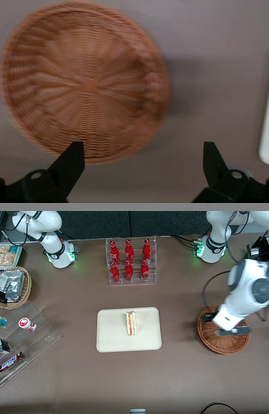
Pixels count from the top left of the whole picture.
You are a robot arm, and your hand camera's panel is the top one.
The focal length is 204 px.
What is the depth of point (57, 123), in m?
0.41
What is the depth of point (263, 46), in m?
0.39
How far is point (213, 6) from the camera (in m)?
0.37
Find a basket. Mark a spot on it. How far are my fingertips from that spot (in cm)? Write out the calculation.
Where the fingertips would meet: pixel (145, 145), depth ≈ 16.3 cm
Basket: pixel (83, 80), depth ≈ 38.9 cm
Ahead = object depth - fingertip depth = 38.9 - 16.3 = 22.6 cm
Right of the fingertips ≈ -13.6 cm
Down from the fingertips ≈ -5.1 cm
Distance = sqrt(ahead^2 + right^2 + down^2) = sqrt(22.6^2 + (-13.6)^2 + (-5.1)^2) = 26.9 cm
